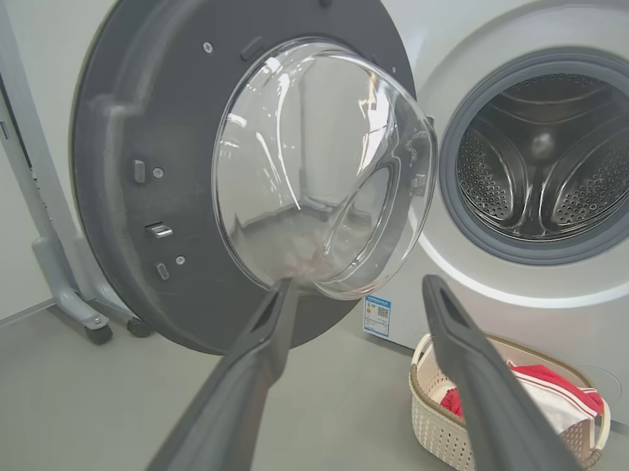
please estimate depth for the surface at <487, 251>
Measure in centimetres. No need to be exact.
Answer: about 54 centimetres
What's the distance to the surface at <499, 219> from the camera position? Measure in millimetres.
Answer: about 528 millimetres
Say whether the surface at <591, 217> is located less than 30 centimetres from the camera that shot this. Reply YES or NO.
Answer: NO
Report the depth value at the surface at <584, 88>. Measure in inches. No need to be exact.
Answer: about 16 inches
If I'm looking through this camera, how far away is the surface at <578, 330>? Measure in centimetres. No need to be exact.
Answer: about 48 centimetres
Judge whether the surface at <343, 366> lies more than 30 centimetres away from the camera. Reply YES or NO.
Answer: YES
